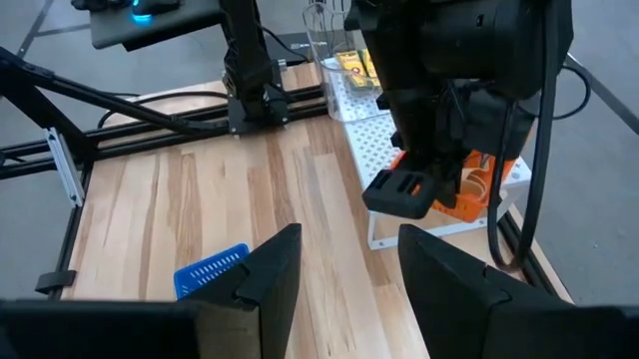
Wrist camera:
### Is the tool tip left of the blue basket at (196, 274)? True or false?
false

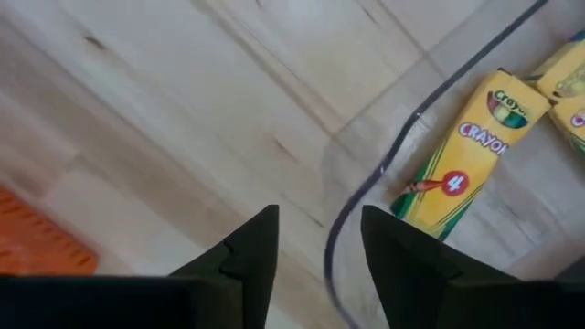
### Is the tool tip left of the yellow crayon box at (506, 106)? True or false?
true

